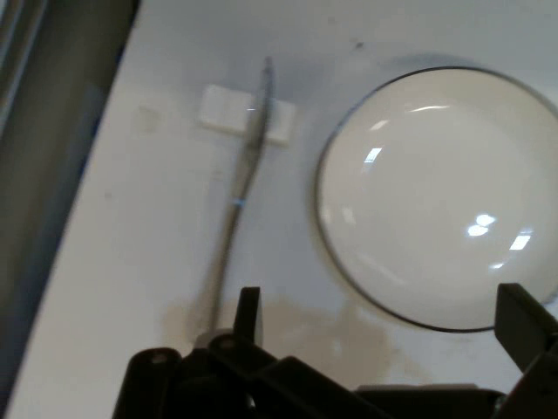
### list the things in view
A plate, a knife, a small white block, a white surface and black gripper parts.

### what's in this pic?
A wrist or gripper camera view of a white surface with a dark-rimmed white plate and a knife propped on a small white block.

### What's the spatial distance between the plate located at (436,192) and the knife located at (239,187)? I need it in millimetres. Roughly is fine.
Approximately 150 millimetres.

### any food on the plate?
No, it's empty.

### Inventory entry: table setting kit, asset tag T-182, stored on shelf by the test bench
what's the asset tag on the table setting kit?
The asset tag is T-182.

